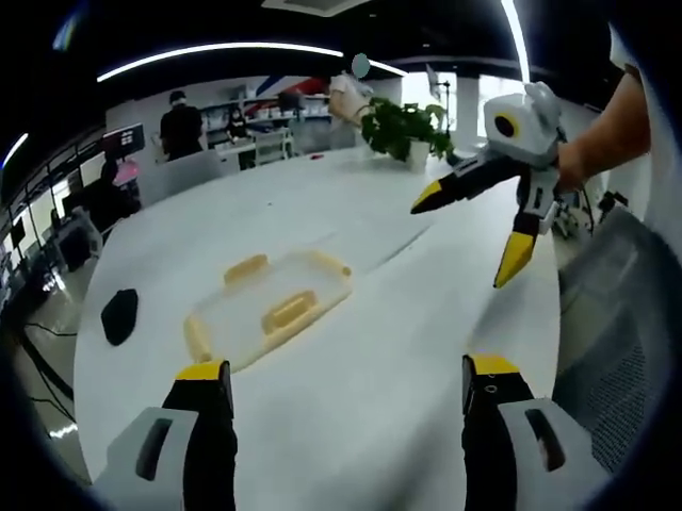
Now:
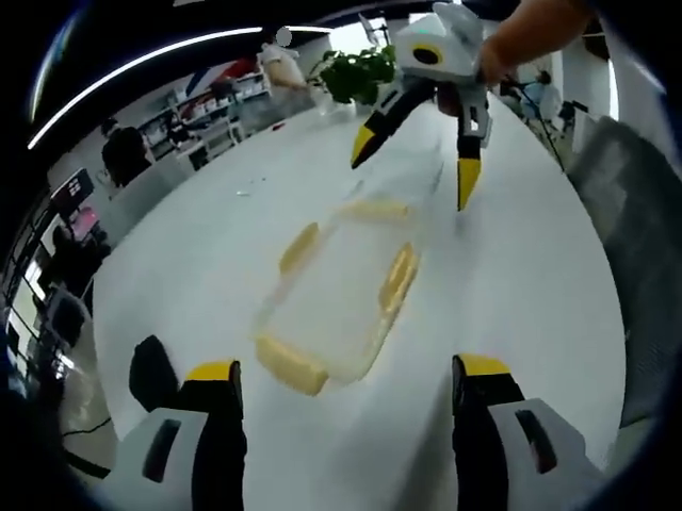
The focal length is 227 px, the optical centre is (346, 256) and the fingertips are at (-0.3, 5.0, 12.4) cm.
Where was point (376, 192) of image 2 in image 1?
[338, 246]
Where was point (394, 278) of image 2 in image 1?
[279, 315]
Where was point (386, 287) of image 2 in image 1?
[268, 319]
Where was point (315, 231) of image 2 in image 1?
[264, 262]
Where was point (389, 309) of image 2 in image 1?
[271, 336]
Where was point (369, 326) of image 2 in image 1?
[254, 342]
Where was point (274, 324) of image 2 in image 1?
[206, 316]
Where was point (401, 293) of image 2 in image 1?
[288, 329]
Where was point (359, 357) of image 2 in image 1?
[241, 358]
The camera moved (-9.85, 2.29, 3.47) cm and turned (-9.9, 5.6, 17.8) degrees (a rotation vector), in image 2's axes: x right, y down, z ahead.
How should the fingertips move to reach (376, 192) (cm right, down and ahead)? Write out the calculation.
Same point in image 1: (338, 246)
Lens distortion: small
Without the rotation = (338, 246) rotated by (9.9, -5.6, -17.8) degrees = (307, 213)
Disparity in x = 307 − 376 = -69 px
Pixels from centre = 307 − 346 = -39 px
Depth = (focal length × move right − pixels from centre × move ahead) ÷ disparity = (227 × (-9.85) − (-39) × 3.47) ÷ (-69) = (-2235.95 − (-135.33)) ÷ (-69) = -2100.62 ÷ (-69) = 30.4 cm
Right of the camera ≈ 4.2 cm
Down from the camera ≈ -9.0 cm
From the fingertips = (right, down, depth) − fingertips = (4.2, -9.0, 30.4) − (-0.3, 5.0, 12.4) = (4.5, -14.0, 18.0) cm
Between the fingers? no
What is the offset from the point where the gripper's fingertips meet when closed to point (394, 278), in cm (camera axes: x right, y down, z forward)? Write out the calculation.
Same point in image 1: (279, 315)
Lens distortion: small
Without the rotation = (279, 315) rotated by (9.9, -5.6, -17.8) degrees = (273, 297)
Disparity in x = 273 − 394 = -121 px
Pixels from centre = 273 − 346 = -73 px
Depth = (focal length × move right − pixels from centre × move ahead) ÷ disparity = (227 × (-9.85) − (-73) × 3.47) ÷ (-121) = (-2235.95 − (-253.31)) ÷ (-121) = -1982.64 ÷ (-121) = 16.4 cm
Right of the camera = (x − centre x) × depth ÷ focal length = (394 − 346) × 16.4 ÷ 227 = 3.5 cm
Down from the camera = (y − centre y) × depth ÷ focal length = (278 − 256) × 16.4 ÷ 227 = 1.6 cm
From the fingertips = (right, down, depth) − fingertips = (3.5, 1.6, 16.4) − (-0.3, 5.0, 12.4) = (3.8, -3.4, 4.0) cm
Between the fingers? no
